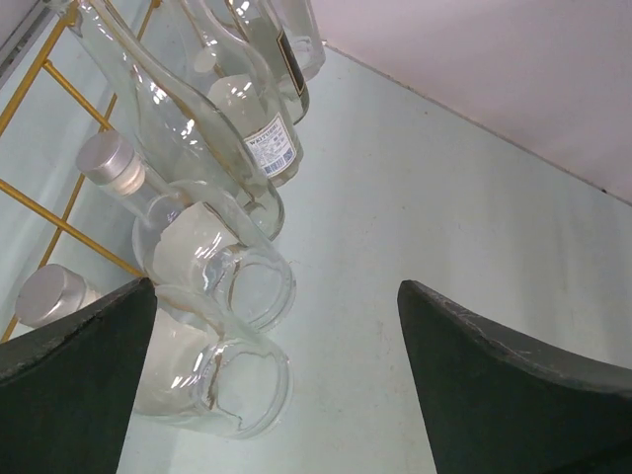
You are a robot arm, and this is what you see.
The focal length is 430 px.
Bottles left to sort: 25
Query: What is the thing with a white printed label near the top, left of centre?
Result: It is a clear glass bottle with a small white label on it.
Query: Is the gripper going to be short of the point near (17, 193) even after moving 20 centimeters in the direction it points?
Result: nope
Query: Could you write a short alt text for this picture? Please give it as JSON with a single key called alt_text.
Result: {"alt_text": "Clear glass bottles and drinking glasses beside a yellow-orange wire frame on a pale surface, with two dark gripper fingers in the foreground."}
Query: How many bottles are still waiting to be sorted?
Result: There are 25 bottles left to sort.
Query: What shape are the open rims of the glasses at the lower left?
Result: Round, like circles
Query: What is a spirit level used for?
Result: A spirit level is used to check whether a surface is perfectly horizontal or vertical.
